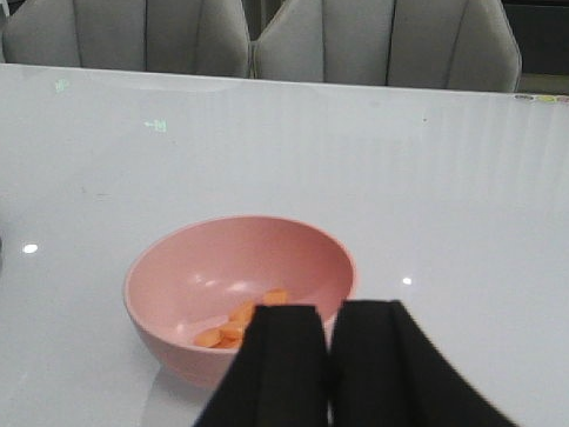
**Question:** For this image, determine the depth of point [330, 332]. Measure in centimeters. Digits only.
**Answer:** 31.8

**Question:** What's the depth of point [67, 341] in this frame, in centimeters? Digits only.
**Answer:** 38.7

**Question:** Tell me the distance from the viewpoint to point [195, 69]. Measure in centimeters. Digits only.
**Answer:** 115.6

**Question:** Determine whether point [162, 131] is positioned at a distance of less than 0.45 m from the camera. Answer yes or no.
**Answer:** no

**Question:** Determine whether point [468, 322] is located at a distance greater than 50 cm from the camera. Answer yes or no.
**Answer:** no

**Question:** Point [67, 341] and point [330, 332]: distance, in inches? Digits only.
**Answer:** 7.1

